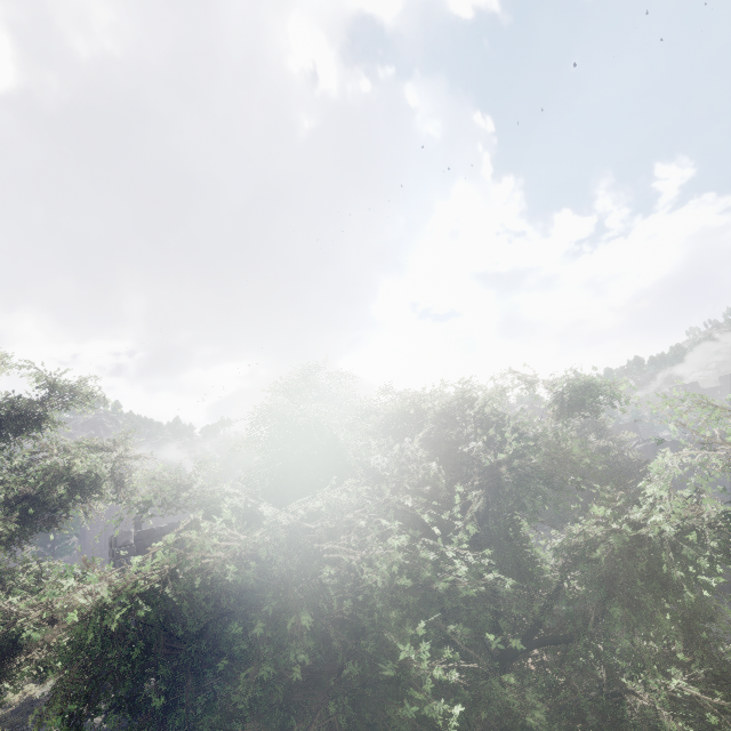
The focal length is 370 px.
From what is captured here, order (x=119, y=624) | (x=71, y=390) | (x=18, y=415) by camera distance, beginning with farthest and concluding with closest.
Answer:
(x=71, y=390) > (x=18, y=415) > (x=119, y=624)

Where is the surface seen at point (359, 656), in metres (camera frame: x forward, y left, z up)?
(2.03, 0.03, -1.62)

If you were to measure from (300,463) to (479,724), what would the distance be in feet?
9.17

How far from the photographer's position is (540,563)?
13.9 feet

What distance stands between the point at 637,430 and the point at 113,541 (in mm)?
72365

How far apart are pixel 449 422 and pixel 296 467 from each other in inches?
101

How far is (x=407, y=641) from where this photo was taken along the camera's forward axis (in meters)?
2.08

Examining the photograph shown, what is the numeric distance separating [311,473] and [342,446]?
0.91 m

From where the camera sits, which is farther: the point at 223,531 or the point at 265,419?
the point at 265,419

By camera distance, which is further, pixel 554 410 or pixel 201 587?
pixel 554 410

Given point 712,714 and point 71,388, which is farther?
point 71,388

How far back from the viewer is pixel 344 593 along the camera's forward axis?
93.3 inches

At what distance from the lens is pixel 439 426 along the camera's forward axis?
5.87 meters

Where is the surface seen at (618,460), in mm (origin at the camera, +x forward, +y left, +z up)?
(14773, -10226, -3855)

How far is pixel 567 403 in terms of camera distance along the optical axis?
398cm

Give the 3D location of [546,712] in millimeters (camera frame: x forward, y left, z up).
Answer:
(2145, -1062, -2034)

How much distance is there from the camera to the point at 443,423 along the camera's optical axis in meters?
5.66

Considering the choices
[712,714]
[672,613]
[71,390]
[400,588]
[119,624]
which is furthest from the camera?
[71,390]

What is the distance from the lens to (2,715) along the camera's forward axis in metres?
10.4

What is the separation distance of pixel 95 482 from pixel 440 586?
311 inches

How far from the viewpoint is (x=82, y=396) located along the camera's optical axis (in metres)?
7.79

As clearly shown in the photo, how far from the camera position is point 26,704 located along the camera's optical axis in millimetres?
11094

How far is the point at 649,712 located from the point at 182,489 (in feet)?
18.0
